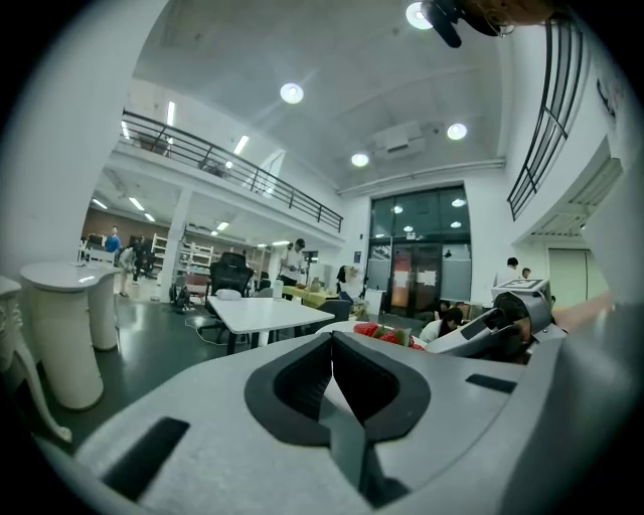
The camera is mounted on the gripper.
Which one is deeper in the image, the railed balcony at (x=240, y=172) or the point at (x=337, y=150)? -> point at (x=337, y=150)
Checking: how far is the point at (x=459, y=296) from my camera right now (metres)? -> 3.91
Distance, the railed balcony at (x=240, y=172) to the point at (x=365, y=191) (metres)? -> 4.97
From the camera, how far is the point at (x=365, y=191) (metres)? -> 6.33
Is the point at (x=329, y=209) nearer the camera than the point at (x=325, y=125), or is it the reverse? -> point at (x=325, y=125)
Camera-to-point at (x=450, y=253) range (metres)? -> 4.29
